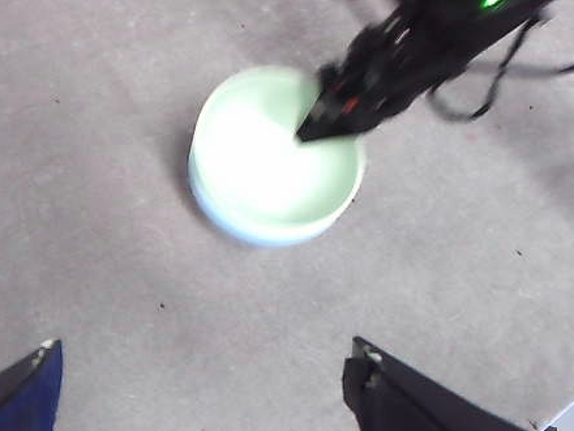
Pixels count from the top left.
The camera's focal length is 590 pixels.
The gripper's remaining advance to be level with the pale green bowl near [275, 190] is 373 mm.
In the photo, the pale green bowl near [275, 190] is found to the right of the gripper.
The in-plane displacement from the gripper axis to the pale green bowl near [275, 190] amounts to 60 mm right and 65 mm down.
